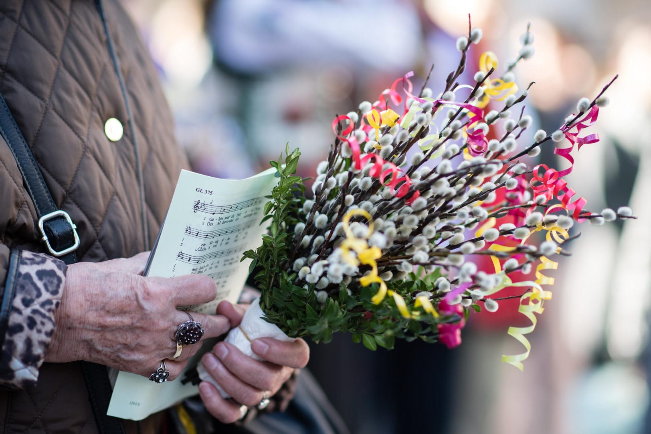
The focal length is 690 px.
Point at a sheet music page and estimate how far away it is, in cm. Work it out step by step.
Pixel: (199, 250)
Edges: (134, 420), (234, 181)
Size in the image = √((234 - 134)² + (420 - 181)²) = 259 px
True size ≈ 22.0 cm
Depth = focal length × true size / size in the image = 690 × 22.0 / 259 = 58.6 cm
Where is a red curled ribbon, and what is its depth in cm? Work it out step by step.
Pixel: (377, 163)
Edges: (332, 122), (415, 200)
Size in the image = √((415 - 332)² + (200 - 122)²) = 114 px
True size ≈ 8.5 cm
Depth = focal length × true size / size in the image = 690 × 8.5 / 114 = 51.4 cm
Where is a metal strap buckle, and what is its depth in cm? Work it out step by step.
Pixel: (45, 236)
Edges: (50, 212), (68, 252)
Size in the image = √((68 - 50)² + (252 - 212)²) = 44 px
True size ≈ 3.7 cm
Depth = focal length × true size / size in the image = 690 × 3.7 / 44 = 58.0 cm
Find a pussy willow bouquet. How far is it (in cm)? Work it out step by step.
Pixel: (420, 214)
Edges: (228, 338), (606, 104)
Size in the image = √((606 - 228)² + (338 - 104)²) = 445 px
True size ≈ 35.4 cm
Depth = focal length × true size / size in the image = 690 × 35.4 / 445 = 54.9 cm
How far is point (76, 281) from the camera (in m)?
0.550
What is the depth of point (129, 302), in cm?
55.9
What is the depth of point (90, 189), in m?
0.614
